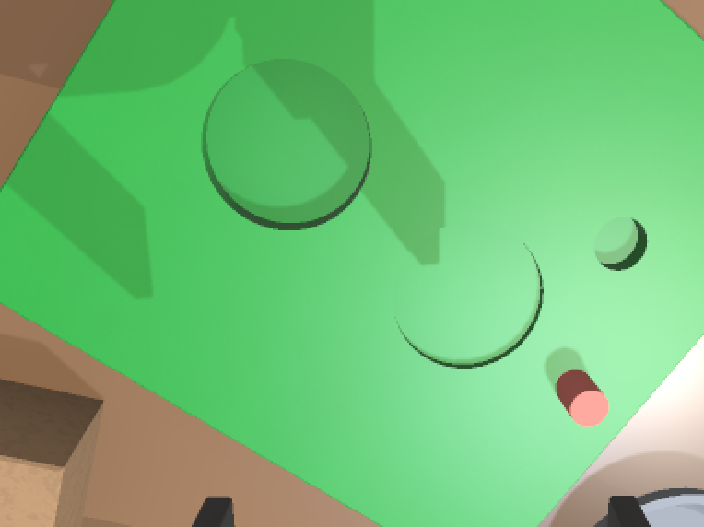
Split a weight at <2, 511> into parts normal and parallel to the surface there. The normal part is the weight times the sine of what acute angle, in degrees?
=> 90
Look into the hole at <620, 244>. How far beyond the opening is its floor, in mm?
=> 7
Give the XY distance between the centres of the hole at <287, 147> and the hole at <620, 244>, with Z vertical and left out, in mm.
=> 90
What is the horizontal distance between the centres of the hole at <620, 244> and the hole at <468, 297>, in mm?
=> 43
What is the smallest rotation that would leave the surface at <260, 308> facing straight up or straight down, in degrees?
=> 0
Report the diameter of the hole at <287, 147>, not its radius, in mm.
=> 41
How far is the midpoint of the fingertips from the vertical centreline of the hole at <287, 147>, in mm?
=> 66
